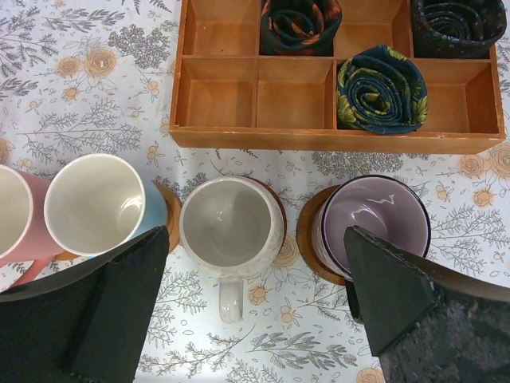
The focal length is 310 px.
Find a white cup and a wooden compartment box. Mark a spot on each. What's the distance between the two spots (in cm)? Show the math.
White cup: at (231, 223), depth ~ 34.0 cm
Wooden compartment box: at (240, 97), depth ~ 37.5 cm
Offset across the image ~ 14.8 cm
Depth offset = 37.5 - 34.0 = 3.5 cm
Distance = sqrt(offset across the image**2 + depth offset**2) = sqrt(14.8**2 + 3.5**2) = 15.2 cm
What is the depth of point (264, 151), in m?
0.36
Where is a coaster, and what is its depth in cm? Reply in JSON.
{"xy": [304, 231], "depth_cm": 33.4}
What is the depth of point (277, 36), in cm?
32.5
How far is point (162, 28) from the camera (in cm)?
40.1
